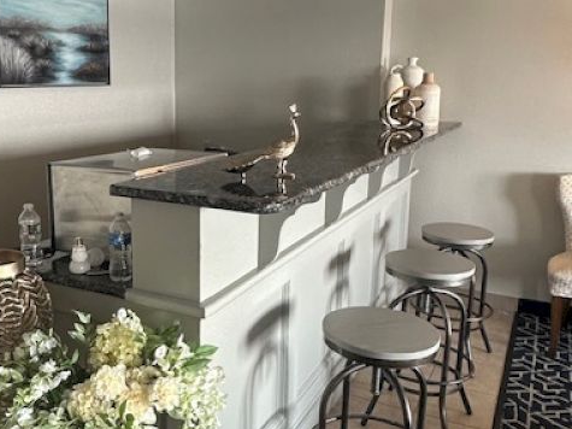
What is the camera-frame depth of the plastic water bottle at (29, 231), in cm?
196.9
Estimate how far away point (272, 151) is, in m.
1.70
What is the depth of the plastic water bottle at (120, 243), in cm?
180.9
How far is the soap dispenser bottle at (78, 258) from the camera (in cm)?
186.1
